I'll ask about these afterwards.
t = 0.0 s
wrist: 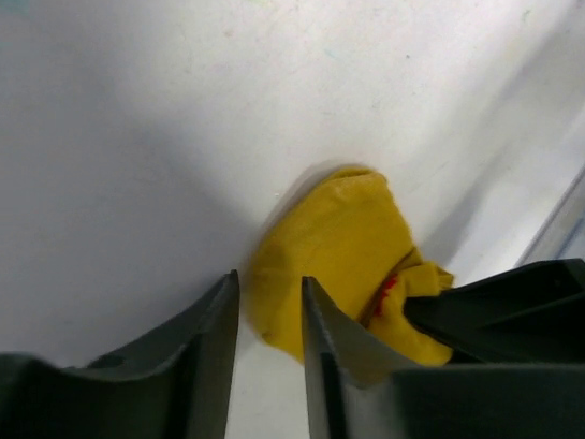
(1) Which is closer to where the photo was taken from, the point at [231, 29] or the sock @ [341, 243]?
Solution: point at [231, 29]
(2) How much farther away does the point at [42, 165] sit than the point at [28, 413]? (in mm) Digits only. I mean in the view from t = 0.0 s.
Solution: 65
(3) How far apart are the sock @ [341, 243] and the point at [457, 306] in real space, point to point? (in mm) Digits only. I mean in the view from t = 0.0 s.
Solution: 73
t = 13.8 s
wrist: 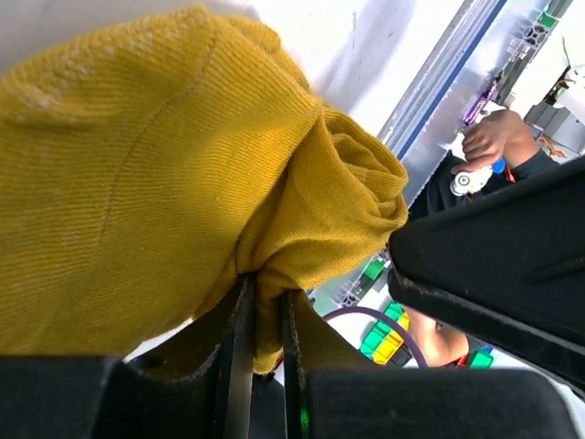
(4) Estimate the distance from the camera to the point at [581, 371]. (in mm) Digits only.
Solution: 144
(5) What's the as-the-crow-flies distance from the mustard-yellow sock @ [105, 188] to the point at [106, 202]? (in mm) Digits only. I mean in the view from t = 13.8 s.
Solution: 3
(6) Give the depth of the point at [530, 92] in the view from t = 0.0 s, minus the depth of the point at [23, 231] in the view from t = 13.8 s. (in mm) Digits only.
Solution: 198
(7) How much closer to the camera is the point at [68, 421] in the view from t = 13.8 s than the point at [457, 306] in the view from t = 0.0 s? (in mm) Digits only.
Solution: 172
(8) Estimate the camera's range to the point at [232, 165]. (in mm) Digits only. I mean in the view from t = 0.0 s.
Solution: 134
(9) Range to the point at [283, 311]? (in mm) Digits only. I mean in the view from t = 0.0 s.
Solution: 163
